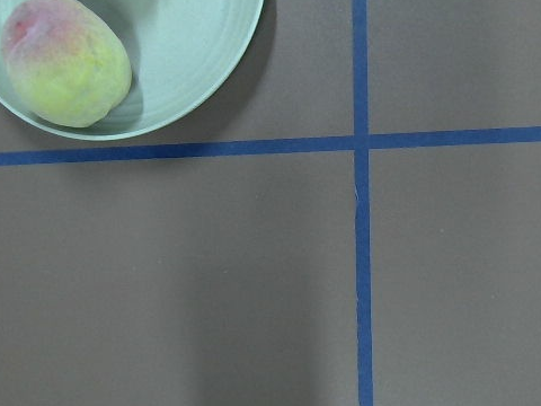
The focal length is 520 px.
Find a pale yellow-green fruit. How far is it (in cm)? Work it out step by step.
Location: (65, 60)
Edges: (21, 97), (103, 23)
Size in the image = sqrt((103 - 21)**2 + (97 - 23)**2) = 110 px
Real size ~ 7.0 cm
Depth = focal length * real size / size in the image = 520 * 7.0 / 110 = 33.1 cm
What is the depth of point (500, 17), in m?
0.353
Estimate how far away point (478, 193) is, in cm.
35.5
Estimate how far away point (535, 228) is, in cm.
35.0
